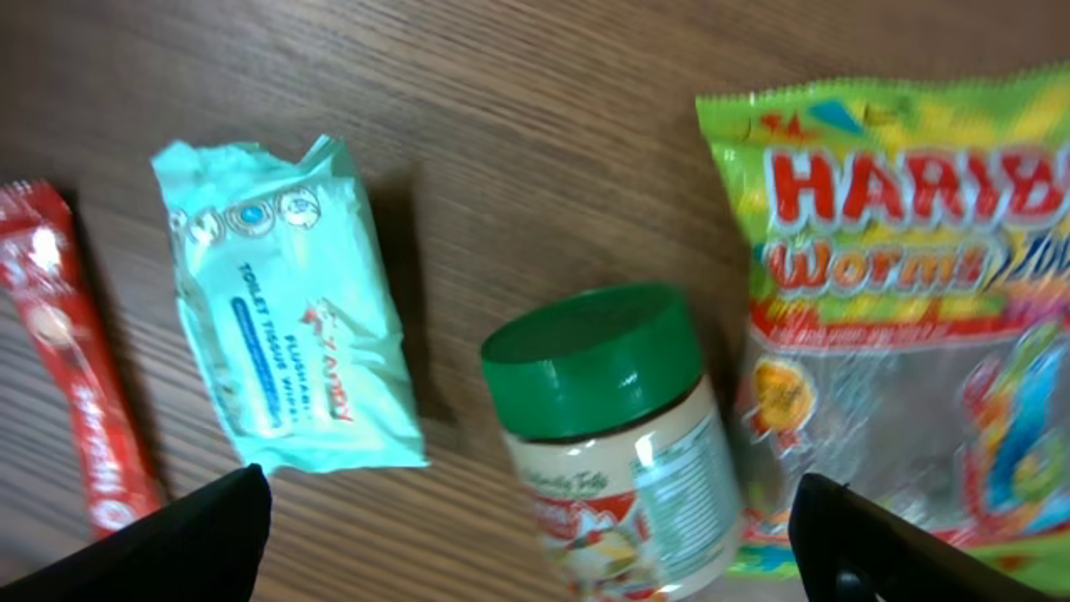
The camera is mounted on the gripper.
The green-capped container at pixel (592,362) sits 6 inches from the camera.
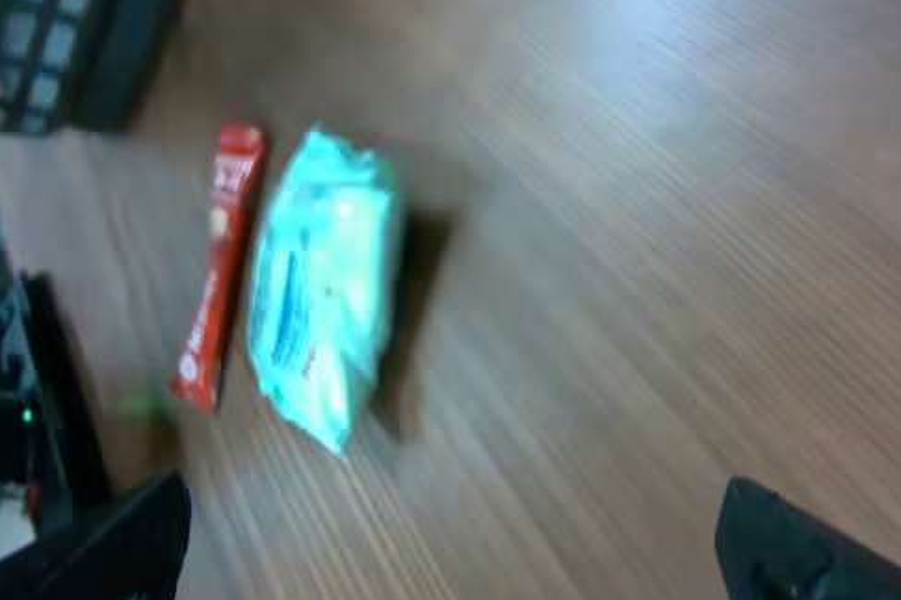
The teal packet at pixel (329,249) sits 10 inches from the camera.
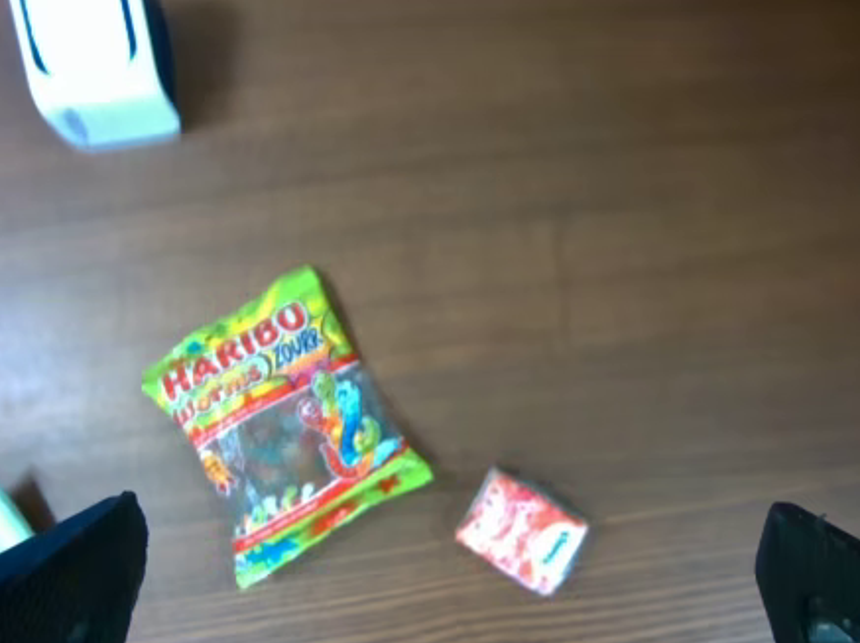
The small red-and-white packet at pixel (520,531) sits 16 inches from the camera.
